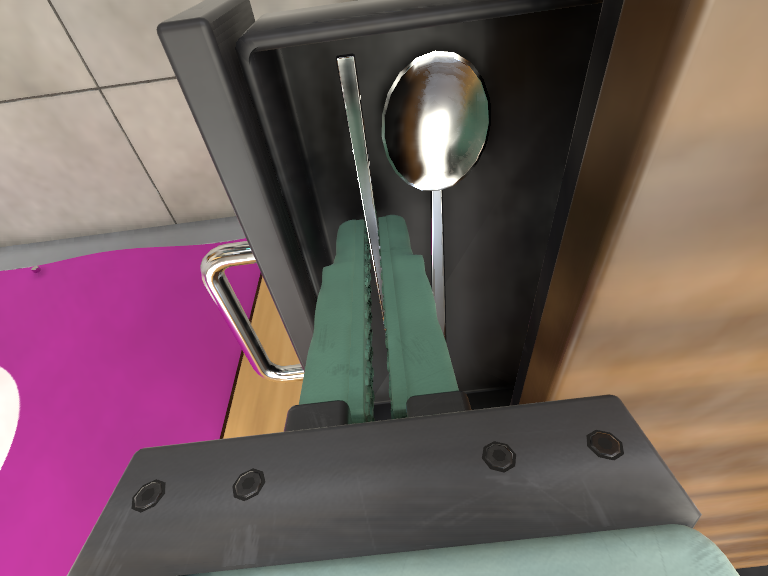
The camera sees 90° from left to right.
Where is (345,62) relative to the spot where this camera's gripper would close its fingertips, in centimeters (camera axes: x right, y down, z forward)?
(-0.7, -4.7, -4.7)

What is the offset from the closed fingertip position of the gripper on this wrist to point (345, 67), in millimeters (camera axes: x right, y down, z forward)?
(-8, -46, -46)

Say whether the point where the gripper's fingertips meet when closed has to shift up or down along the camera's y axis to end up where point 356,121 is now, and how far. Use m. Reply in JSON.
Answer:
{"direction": "up", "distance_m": 0.034}

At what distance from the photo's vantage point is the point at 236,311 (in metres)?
0.185

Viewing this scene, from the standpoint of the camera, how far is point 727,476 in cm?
19.1

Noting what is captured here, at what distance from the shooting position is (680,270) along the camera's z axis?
0.090 m

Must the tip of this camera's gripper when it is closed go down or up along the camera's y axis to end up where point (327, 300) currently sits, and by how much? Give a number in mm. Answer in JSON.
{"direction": "down", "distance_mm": 26}

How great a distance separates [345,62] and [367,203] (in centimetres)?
5.0

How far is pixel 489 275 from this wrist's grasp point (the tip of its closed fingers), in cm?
7.7

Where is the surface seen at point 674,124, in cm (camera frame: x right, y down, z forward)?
(5.0, -2.8, 6.6)

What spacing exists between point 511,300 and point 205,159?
2.559ft

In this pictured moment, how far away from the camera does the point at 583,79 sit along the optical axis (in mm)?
144

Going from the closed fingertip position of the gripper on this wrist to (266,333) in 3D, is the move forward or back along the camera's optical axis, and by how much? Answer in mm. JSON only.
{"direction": "forward", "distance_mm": 432}

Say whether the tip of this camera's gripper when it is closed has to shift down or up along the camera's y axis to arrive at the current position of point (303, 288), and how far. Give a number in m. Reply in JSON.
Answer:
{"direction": "down", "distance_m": 0.023}

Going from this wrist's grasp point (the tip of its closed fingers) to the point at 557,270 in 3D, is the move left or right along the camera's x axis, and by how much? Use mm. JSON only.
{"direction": "right", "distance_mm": 54}

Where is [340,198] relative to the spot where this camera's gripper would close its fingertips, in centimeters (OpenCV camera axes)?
(-1.5, -1.7, 0.4)

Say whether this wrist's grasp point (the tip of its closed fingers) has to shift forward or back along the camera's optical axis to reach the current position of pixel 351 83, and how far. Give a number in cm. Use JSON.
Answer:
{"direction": "back", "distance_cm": 4.3}

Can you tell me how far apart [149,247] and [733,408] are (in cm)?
93.5

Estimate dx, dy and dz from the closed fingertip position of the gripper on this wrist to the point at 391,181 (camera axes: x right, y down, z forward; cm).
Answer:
(0.8, -2.4, 0.1)

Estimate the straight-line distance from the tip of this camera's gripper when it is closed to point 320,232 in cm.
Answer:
2.7
